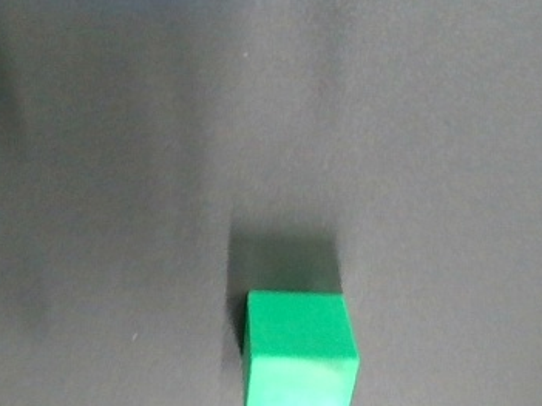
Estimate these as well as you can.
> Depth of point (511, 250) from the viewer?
~20.9 cm.
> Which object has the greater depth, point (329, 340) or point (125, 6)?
Point (329, 340).
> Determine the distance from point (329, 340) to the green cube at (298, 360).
~1.4 cm.
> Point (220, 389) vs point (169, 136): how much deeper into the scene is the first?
~5.2 cm.
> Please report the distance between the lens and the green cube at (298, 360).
~18.5 cm.
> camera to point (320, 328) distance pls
~19.8 cm.
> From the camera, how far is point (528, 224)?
~20.4 cm.
